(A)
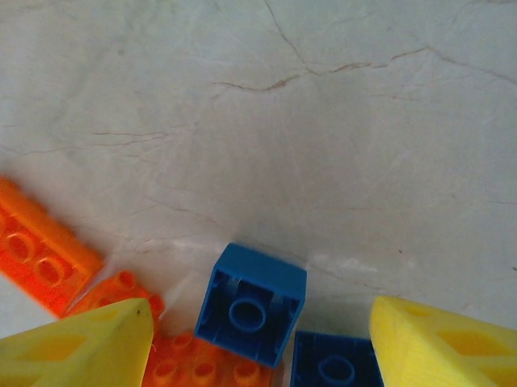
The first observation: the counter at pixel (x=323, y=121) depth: 10.7 centimetres
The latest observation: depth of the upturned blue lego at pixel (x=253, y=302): 10.6 centimetres
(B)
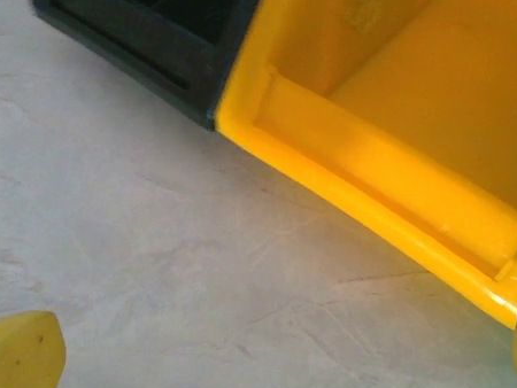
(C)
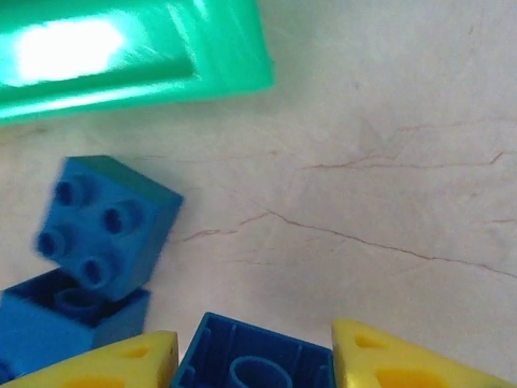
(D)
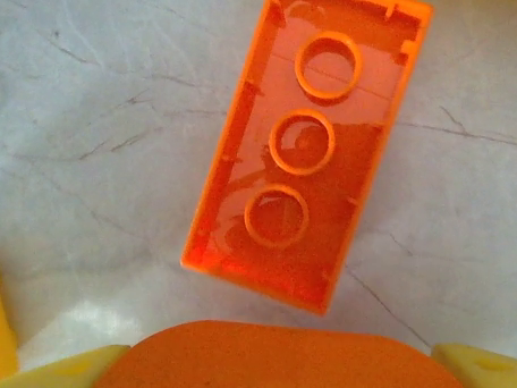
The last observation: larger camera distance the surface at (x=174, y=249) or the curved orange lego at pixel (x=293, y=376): the surface at (x=174, y=249)
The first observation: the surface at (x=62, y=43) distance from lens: 11.7 centimetres
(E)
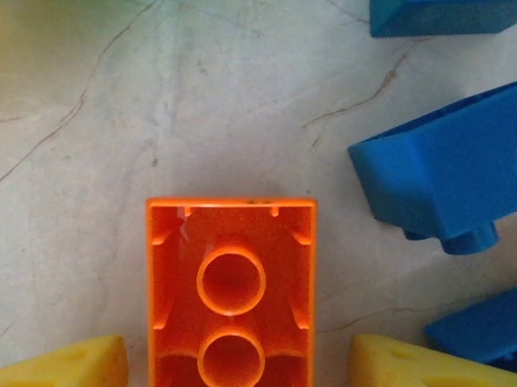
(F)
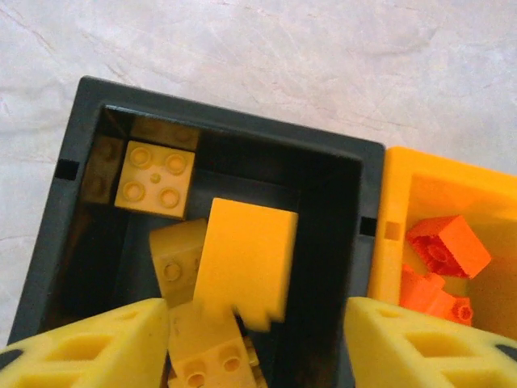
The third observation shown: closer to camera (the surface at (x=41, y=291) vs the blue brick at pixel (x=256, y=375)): the blue brick at pixel (x=256, y=375)
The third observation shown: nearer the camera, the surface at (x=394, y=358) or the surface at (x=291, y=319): the surface at (x=394, y=358)
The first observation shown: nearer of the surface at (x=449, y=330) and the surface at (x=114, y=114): the surface at (x=449, y=330)
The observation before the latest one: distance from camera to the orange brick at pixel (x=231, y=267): 8.6 centimetres
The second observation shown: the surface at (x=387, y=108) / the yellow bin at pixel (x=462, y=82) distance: 4.3 centimetres
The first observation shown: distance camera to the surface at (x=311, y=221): 11.7 centimetres
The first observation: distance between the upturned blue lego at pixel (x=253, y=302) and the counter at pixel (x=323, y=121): 6.5 centimetres
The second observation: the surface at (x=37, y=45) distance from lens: 24.1 centimetres
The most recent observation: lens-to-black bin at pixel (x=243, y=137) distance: 12.3 centimetres
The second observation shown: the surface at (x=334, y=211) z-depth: 17.7 centimetres
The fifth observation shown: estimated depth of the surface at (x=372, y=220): 9.6 centimetres
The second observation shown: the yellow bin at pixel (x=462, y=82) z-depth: 20.9 centimetres
